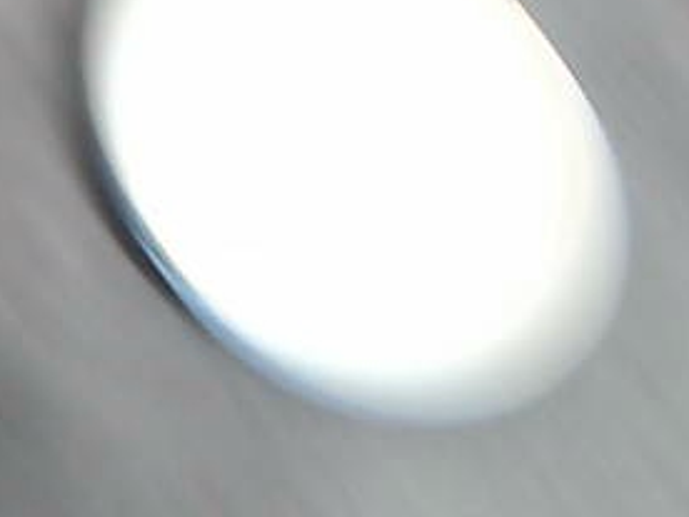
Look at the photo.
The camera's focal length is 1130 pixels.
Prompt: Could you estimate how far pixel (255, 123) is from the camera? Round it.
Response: It's about 43cm away.

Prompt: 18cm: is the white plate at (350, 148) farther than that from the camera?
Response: Yes.

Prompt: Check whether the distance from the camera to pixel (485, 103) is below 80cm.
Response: Yes.

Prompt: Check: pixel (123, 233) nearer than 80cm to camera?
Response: Yes.

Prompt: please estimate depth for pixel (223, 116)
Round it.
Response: Its depth is about 43cm.

